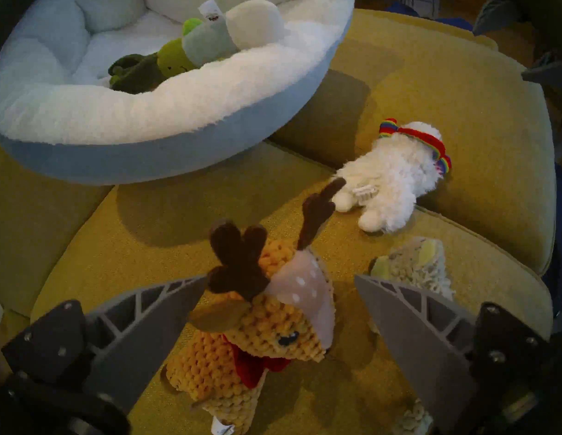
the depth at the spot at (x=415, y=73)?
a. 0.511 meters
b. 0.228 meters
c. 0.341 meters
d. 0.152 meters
c

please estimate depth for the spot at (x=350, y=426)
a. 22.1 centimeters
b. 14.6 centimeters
b

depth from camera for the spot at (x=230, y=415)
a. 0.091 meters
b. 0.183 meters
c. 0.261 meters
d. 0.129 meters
d

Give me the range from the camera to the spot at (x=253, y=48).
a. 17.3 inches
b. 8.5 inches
b

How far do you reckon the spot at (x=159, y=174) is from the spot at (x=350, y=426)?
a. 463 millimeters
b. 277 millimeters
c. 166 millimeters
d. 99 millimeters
b

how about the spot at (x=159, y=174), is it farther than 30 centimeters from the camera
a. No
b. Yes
a

